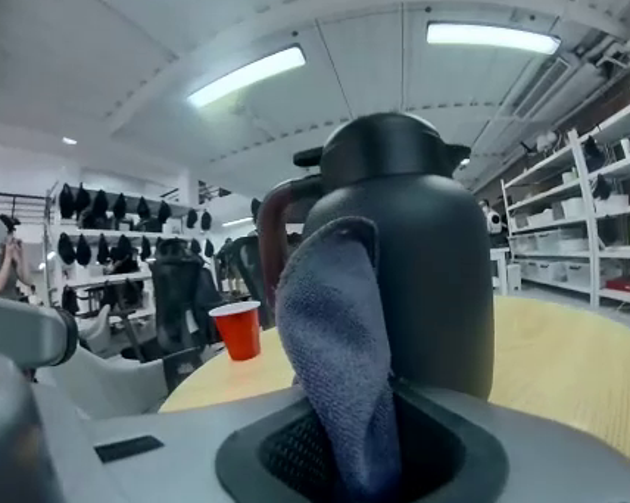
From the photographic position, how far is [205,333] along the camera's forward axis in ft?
5.534

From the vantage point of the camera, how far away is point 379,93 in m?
2.484

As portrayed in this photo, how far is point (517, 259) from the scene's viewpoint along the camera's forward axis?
2.903 meters

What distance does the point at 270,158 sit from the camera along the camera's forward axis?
414.9 cm

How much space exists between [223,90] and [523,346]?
260.6cm

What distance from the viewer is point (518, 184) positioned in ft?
9.062

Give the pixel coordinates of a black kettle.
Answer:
(405,258)

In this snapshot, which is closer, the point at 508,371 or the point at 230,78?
the point at 508,371

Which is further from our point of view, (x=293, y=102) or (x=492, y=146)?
(x=492, y=146)

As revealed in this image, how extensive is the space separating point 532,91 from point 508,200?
2165mm

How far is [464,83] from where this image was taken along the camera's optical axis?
2060mm

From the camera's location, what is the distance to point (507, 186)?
9.745 feet

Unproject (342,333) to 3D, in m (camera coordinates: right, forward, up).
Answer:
(0.008, 0.069, -0.026)

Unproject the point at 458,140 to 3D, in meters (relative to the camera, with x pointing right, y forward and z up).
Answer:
(2.638, 3.481, 2.226)

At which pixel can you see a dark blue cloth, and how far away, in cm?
[339, 362], 6.7 cm

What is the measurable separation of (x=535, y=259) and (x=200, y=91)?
4.754 meters

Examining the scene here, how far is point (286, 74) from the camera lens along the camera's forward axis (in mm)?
2156

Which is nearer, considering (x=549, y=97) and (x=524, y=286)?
(x=549, y=97)

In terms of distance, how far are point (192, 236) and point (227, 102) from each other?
180.1 centimetres
